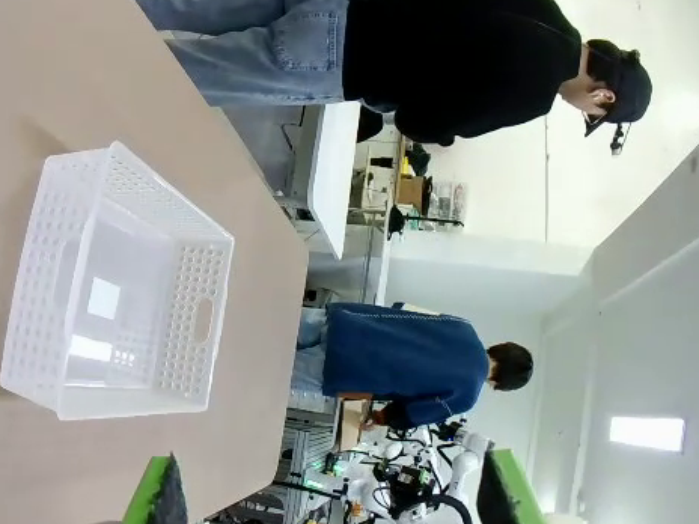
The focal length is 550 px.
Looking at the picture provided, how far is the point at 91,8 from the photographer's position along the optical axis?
1.375ft

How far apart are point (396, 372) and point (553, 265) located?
9.581 feet

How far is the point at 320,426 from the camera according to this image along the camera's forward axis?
2.94 meters

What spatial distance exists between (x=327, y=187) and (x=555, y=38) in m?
0.74

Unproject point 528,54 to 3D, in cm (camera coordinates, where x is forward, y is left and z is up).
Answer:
(99.9, -35.7, 41.4)

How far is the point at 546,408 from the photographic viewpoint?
4.17 meters

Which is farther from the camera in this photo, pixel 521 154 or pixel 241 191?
pixel 521 154

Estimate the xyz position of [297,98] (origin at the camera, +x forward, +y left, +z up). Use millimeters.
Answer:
(1172, 112, 363)

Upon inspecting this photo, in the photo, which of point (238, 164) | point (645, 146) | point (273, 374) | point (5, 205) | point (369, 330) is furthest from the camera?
point (645, 146)

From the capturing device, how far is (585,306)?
3.97 meters

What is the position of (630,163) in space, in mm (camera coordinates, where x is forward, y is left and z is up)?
(3745, -2136, 770)

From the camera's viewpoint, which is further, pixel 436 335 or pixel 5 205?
pixel 436 335

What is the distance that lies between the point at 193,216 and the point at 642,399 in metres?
3.13

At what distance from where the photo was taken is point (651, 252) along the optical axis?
304.5cm

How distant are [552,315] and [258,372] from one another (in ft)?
12.89

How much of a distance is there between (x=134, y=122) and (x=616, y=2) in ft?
13.83

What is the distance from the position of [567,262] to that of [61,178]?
4122 millimetres

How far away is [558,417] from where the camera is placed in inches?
160.22

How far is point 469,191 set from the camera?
4100mm

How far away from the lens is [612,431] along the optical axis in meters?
3.17

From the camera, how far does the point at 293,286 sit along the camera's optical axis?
119.2cm

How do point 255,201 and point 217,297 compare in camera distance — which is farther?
point 255,201

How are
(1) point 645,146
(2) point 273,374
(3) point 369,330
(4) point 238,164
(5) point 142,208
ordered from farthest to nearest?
(1) point 645,146 → (3) point 369,330 → (2) point 273,374 → (4) point 238,164 → (5) point 142,208
